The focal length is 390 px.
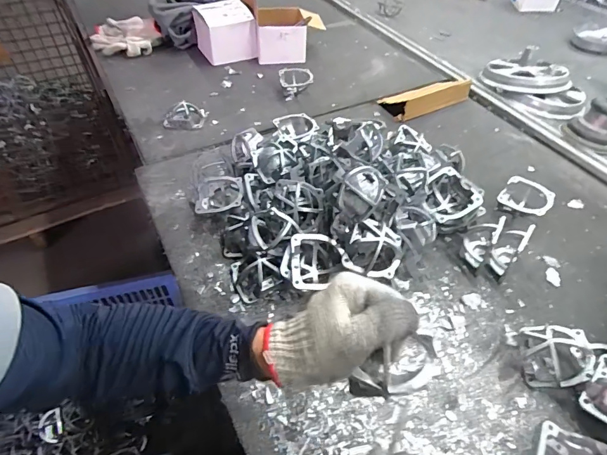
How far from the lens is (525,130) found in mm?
898

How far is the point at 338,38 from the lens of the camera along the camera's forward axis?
119.1cm

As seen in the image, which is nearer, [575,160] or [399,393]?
[399,393]

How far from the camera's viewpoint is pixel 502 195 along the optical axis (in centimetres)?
69.3

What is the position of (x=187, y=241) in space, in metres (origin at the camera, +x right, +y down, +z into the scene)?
(-0.189, 0.022, 0.635)

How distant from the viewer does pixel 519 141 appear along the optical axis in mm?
870

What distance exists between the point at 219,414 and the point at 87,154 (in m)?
1.094

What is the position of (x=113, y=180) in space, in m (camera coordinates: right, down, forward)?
(-0.752, -0.184, 1.540)

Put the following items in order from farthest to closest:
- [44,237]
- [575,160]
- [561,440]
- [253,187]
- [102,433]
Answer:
[44,237]
[102,433]
[575,160]
[253,187]
[561,440]

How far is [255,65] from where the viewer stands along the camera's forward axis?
3.466 ft

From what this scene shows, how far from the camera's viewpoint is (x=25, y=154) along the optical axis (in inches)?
56.85

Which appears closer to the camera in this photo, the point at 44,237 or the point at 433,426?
the point at 433,426

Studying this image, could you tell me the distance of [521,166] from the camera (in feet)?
2.669

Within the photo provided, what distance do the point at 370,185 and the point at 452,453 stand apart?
34.1 cm

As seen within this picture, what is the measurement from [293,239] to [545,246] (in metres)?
0.442

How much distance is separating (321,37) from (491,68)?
497 mm

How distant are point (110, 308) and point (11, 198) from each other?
1.338 meters

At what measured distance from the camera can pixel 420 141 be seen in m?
0.713

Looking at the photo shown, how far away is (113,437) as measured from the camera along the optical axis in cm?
103.2

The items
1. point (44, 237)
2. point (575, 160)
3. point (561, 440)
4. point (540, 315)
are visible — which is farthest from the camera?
point (44, 237)

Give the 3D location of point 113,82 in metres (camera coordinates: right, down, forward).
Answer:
(-0.506, -0.388, 1.037)

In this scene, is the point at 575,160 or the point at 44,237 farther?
the point at 44,237

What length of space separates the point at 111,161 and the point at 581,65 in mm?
1661
